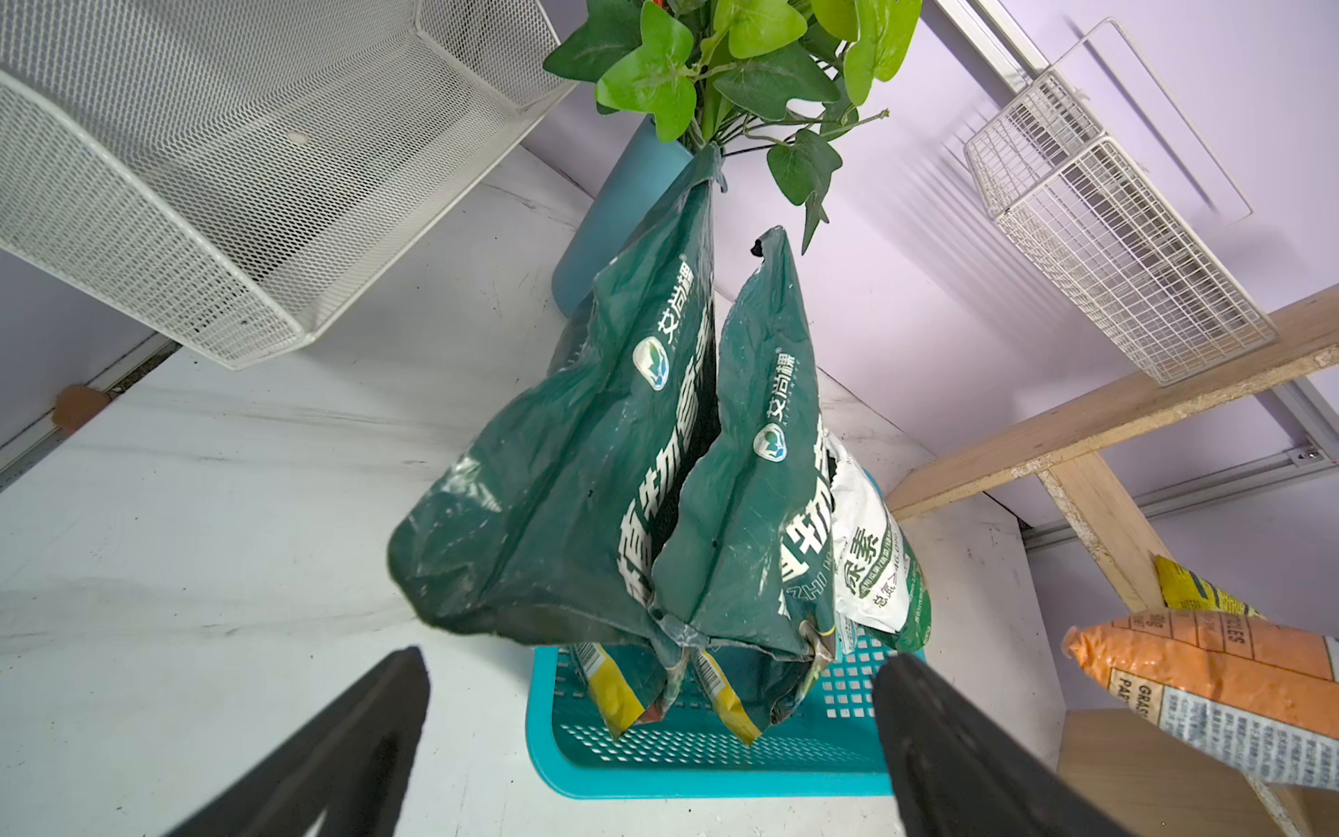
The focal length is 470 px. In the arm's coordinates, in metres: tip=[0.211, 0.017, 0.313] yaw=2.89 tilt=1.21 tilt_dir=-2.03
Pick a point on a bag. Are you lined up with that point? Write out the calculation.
Bag: at (741, 573)
Spot straight below the gripper: (441, 779)
Gap right in the picture ≈ 0.075 m
Gap up in the picture ≈ 0.058 m
Picture right, in the arm's axes = (cos(yaw), sin(yaw)) = (cos(2.89), sin(2.89)) = (-0.969, 0.249)
Picture up, in the arm's axes = (-sin(yaw), cos(yaw)) = (-0.249, -0.969)
Move = gap right * picture right + gap up * picture up = 0.075 * (-0.969, 0.249) + 0.058 * (-0.249, -0.969) = (-0.087, -0.038) m
Goal = tip + move = (0.211, 0.017) + (-0.087, -0.038) = (0.124, -0.021) m
Distance to move = sqrt((-0.087)^2 + (-0.038)^2) = 0.095 m
Lined up (within 0.02 m)? 0.095 >= 0.02, so no
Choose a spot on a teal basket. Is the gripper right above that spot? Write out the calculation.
Teal basket: at (681, 757)
Spot straight below the gripper: (441, 779)
Gap right in the picture ≈ 0.124 m
Gap up in the picture ≈ 0.009 m
Picture right, in the arm's axes = (cos(yaw), sin(yaw)) = (cos(2.89), sin(2.89)) = (-0.969, 0.249)
Picture up, in the arm's axes = (-sin(yaw), cos(yaw)) = (-0.249, -0.969)
Move = gap right * picture right + gap up * picture up = 0.124 * (-0.969, 0.249) + 0.009 * (-0.249, -0.969) = (-0.122, 0.022) m
Goal = tip + move = (0.211, 0.017) + (-0.122, 0.022) = (0.089, 0.039) m
Distance to move = sqrt((-0.122)^2 + 0.022^2) = 0.124 m
Lined up (within 0.02 m)? 0.124 >= 0.02, so no
